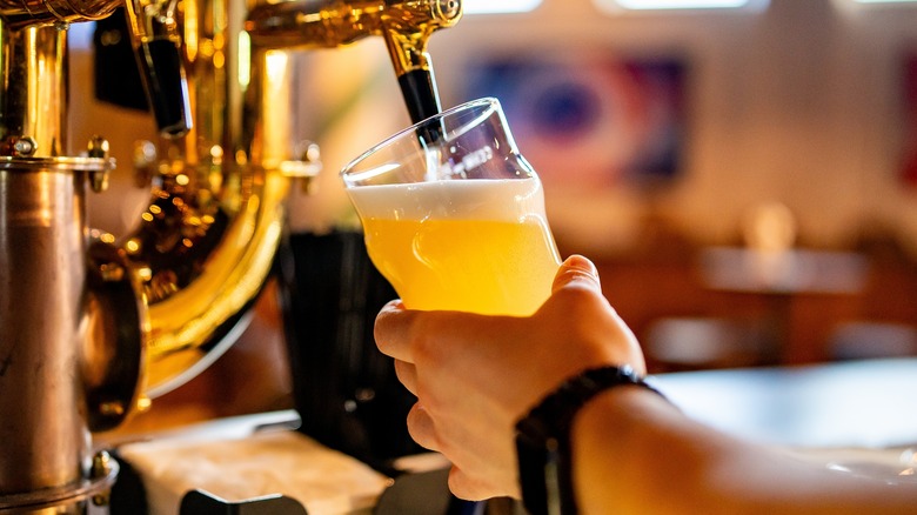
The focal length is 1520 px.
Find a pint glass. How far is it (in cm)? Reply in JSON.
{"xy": [456, 214], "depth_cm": 74.0}
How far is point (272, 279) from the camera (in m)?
0.938
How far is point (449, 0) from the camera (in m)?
0.766
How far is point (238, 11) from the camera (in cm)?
88.9
